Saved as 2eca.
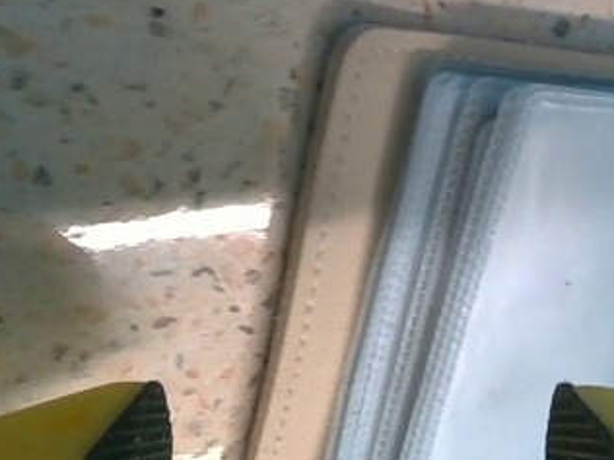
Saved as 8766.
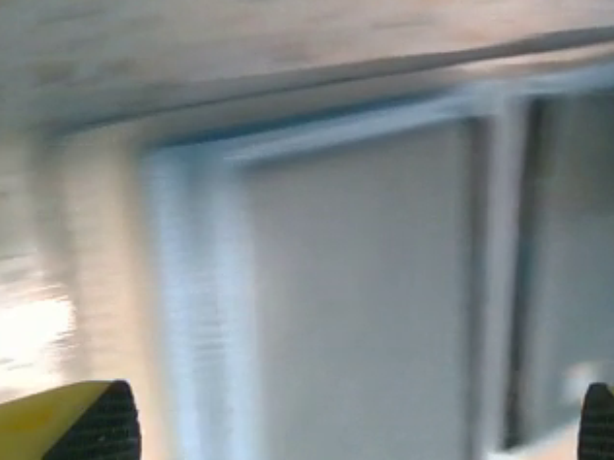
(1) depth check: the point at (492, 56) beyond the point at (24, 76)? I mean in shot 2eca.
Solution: Yes.
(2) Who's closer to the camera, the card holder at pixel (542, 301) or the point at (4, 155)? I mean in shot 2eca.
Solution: The point at (4, 155).
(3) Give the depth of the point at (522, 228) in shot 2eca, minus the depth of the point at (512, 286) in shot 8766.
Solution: -6.2 centimetres.
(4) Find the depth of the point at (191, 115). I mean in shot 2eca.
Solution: About 9.7 centimetres.
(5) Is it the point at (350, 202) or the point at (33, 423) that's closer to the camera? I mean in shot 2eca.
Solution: The point at (33, 423).
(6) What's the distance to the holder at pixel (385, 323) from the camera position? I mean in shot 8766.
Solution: About 16.1 centimetres.
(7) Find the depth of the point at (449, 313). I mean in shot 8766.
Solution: About 16.9 centimetres.
